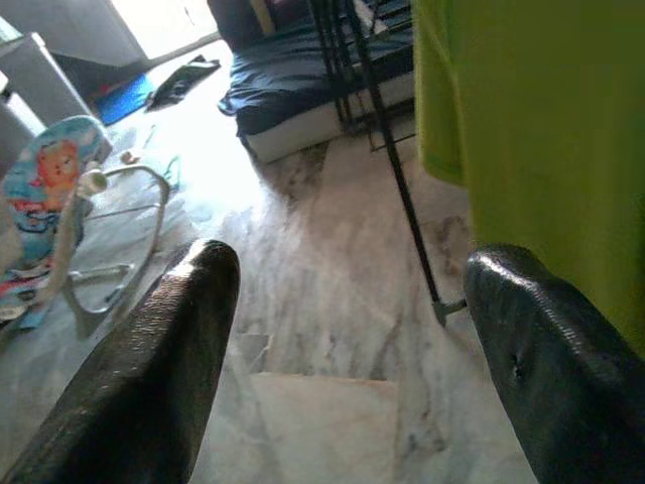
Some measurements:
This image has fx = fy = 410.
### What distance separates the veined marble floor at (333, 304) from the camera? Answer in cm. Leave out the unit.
93.8

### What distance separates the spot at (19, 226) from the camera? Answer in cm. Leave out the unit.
117.8

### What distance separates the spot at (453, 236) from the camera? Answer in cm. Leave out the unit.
95.1

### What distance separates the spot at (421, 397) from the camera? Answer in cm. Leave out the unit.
75.6

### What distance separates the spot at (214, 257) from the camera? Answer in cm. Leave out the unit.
8.6

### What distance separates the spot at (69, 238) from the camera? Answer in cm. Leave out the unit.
108.6

